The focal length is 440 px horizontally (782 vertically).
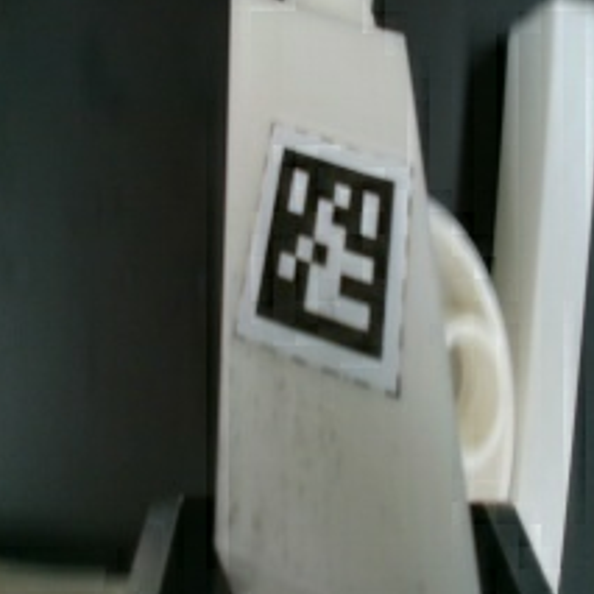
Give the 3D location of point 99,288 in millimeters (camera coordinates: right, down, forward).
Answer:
(-76, -2, 171)

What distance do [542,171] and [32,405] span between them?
0.649 feet

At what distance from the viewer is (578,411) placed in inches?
7.78

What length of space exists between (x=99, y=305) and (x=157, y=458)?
0.040 m

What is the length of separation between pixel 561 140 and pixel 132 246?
16.3 centimetres

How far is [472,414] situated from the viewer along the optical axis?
0.170 m

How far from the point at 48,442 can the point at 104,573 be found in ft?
0.117

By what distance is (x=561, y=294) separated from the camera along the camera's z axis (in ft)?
0.534

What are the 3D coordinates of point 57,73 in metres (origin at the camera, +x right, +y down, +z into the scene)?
(-0.090, -0.047, 0.167)

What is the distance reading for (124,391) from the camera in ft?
0.567

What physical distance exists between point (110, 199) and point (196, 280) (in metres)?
0.037

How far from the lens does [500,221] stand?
18.7 centimetres

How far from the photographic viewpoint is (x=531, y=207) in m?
0.168

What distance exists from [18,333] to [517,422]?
0.189 meters

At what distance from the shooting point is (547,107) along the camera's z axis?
162mm

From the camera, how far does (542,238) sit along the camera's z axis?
0.162 metres

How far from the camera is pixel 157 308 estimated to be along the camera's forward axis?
0.570 feet

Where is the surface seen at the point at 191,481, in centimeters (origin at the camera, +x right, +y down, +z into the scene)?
(-4.2, 4.2, 17.7)
